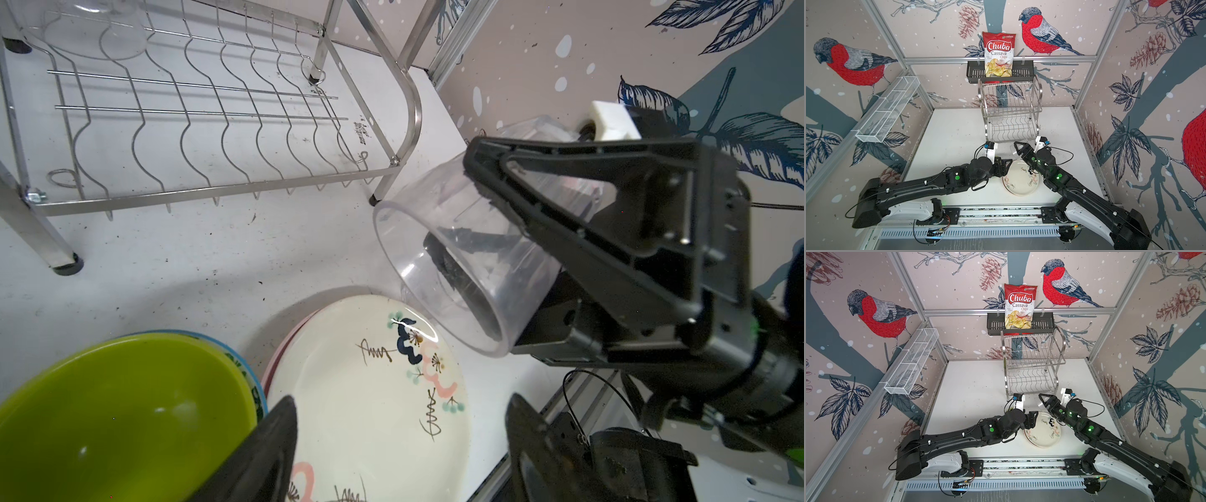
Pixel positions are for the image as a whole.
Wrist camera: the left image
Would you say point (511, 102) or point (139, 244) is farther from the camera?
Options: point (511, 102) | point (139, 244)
point (511, 102)
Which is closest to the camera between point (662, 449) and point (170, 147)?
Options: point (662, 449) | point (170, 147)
point (662, 449)
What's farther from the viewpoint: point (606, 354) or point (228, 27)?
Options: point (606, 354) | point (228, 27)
point (228, 27)
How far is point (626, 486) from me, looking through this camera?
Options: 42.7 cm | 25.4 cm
25.4 cm
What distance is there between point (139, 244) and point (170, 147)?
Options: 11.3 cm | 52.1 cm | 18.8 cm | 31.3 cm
11.3 cm
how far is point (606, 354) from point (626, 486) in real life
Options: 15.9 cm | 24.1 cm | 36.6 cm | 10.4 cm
24.1 cm
